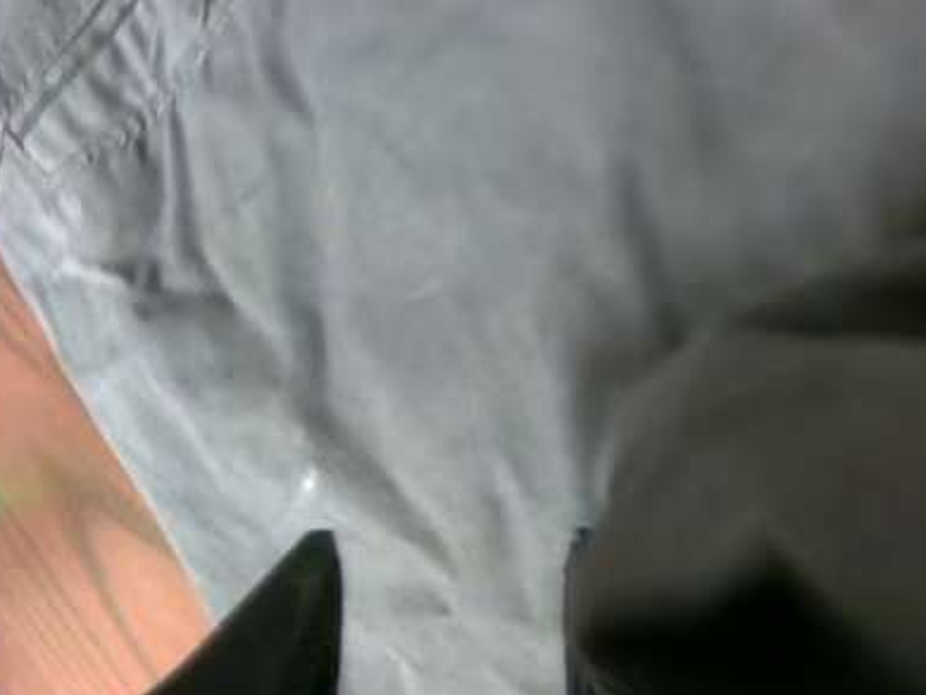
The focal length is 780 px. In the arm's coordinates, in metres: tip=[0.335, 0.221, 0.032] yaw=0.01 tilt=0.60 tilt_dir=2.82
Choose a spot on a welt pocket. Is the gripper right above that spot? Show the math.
Welt pocket: at (132, 58)
Spot straight below the gripper: (574, 483)
Gap right in the picture: about -0.104 m
Gap up in the picture: about 0.069 m
Picture right, in the arm's axes = (cos(yaw), sin(yaw)) = (cos(0.01), sin(0.01)) = (1.000, 0.010)
Picture up, in the arm's axes = (-sin(yaw), cos(yaw)) = (-0.010, 1.000)
Move = gap right * picture right + gap up * picture up = -0.104 * (1.000, 0.010) + 0.069 * (-0.010, 1.000) = (-0.105, 0.068) m
Target = tip + move = (0.335, 0.221) + (-0.105, 0.068) = (0.230, 0.289) m
Distance to move = sqrt((-0.105)^2 + 0.068^2) = 0.125 m
Lined up (within 0.02 m)? 0.125 >= 0.02, so no
